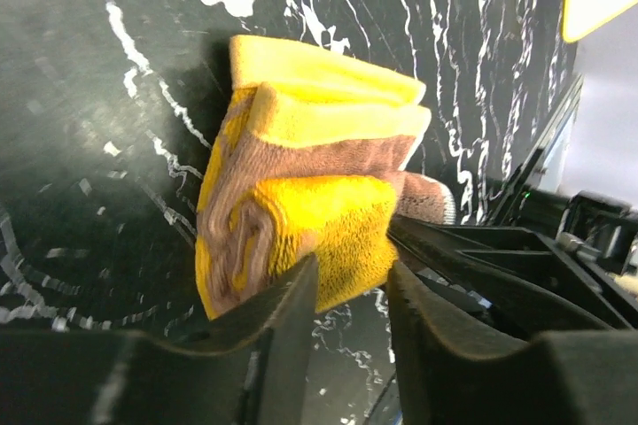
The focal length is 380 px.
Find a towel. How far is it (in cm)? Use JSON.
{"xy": [309, 183], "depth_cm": 14.3}
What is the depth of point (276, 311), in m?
0.10
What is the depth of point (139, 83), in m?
0.11
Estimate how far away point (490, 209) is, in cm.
44.3
